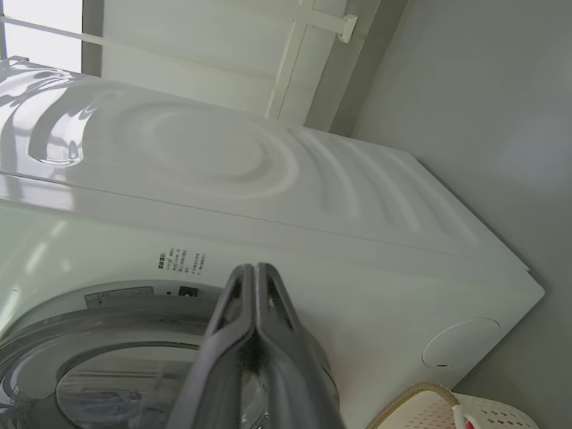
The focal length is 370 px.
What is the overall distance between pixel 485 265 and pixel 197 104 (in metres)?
0.523

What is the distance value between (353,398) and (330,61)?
96.6 centimetres

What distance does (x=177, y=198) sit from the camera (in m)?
0.398

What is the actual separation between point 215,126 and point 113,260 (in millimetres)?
322

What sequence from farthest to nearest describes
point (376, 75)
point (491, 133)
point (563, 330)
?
point (376, 75), point (491, 133), point (563, 330)

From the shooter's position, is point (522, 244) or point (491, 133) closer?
point (522, 244)

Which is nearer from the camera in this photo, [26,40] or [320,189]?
[320,189]

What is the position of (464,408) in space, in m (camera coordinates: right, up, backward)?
(0.193, -0.212, -0.422)

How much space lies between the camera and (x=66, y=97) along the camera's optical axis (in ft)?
1.698

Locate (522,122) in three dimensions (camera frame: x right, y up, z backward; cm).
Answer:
(34.9, 13.7, -58.3)

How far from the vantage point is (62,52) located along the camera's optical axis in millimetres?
1089

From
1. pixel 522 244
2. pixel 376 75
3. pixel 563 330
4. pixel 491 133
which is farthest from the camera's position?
pixel 376 75

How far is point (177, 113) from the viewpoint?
60.1cm

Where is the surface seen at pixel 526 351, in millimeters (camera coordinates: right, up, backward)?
(310, -178, -508)

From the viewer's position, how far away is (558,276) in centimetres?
48.8

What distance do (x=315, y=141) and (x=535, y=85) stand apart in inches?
13.14

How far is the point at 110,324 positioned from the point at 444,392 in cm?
38.3

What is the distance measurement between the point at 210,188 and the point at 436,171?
1.650 feet

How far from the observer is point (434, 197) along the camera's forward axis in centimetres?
61.3

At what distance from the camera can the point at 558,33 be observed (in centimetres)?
54.6

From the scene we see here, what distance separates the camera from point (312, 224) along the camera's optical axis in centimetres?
43.8

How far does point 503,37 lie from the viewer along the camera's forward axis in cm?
64.7

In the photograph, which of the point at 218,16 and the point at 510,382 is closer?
the point at 510,382
